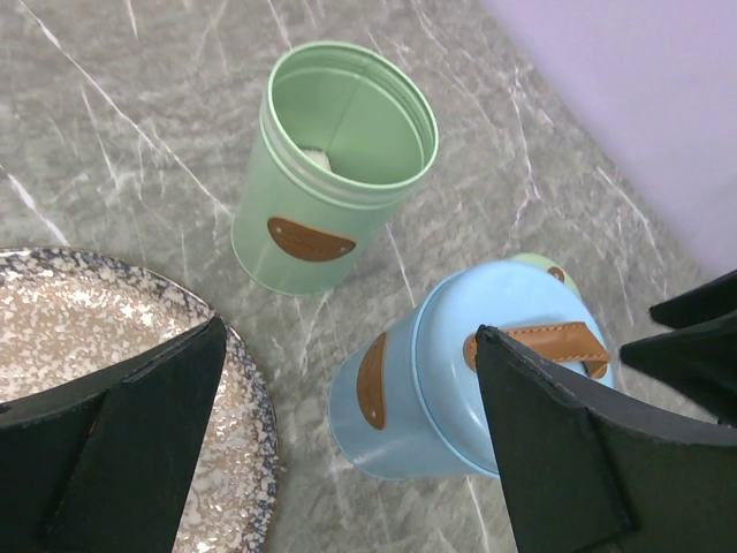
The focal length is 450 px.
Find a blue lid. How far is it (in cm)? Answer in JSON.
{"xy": [504, 294], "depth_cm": 22.0}
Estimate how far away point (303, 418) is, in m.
0.329
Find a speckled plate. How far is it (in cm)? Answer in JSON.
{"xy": [83, 311], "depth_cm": 29.4}
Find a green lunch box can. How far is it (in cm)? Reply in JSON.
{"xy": [339, 103], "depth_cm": 31.3}
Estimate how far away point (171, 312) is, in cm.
31.0
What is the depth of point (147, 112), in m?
0.382
